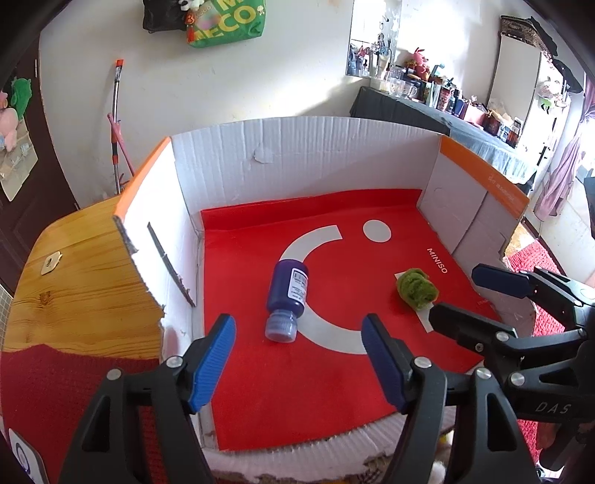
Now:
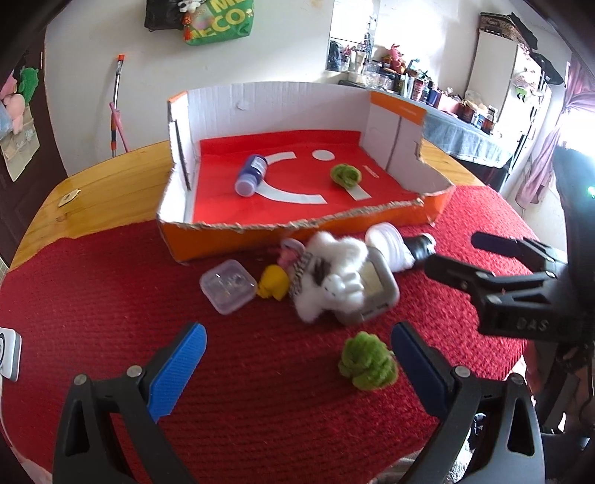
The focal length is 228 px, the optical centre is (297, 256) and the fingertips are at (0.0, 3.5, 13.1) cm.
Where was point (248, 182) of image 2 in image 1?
[285, 327]
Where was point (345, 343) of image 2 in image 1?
out of view
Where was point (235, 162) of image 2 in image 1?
[256, 249]
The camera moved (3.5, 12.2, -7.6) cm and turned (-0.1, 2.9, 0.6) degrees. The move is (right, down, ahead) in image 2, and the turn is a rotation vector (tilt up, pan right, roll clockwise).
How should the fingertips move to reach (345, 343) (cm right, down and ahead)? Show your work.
In image 1: out of view, so can't triangulate
Depth ≈ 12.9 cm
Right of the camera ≈ 2.9 cm
Down from the camera ≈ 5.2 cm
From the fingertips = (right, down, depth) - fingertips = (2.9, 5.2, 12.9) - (0.0, 3.5, 13.1) = (2.9, 1.7, -0.2) cm
Between the fingers? maybe
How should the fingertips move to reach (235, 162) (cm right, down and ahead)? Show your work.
In image 1: (256, 249)
Lens distortion: too large to triangulate
Depth ≈ 28.2 cm
Right of the camera ≈ -8.4 cm
Down from the camera ≈ -12.8 cm
From the fingertips = (right, down, depth) - fingertips = (-8.4, -12.8, 28.2) - (0.0, 3.5, 13.1) = (-8.4, -16.3, 15.1) cm
Between the fingers? no
